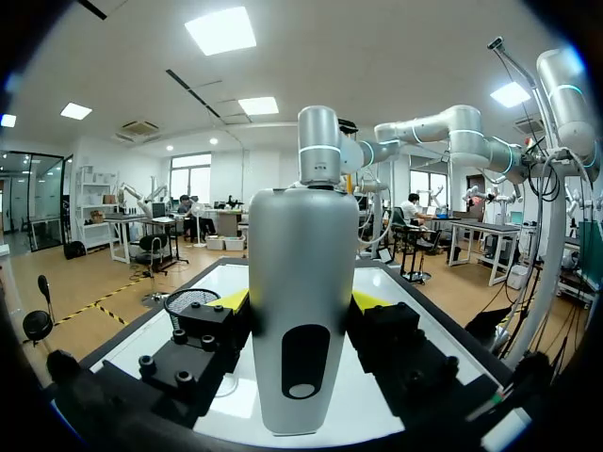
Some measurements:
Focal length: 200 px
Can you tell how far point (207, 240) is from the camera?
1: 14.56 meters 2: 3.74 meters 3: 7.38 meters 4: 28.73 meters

2

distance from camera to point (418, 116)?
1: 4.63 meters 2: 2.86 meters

2

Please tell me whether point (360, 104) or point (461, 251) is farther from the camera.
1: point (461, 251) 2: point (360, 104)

1

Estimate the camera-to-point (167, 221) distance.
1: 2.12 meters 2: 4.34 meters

1

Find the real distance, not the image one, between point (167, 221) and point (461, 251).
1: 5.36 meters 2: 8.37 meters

1

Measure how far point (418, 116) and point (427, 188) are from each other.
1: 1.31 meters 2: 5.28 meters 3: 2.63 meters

3

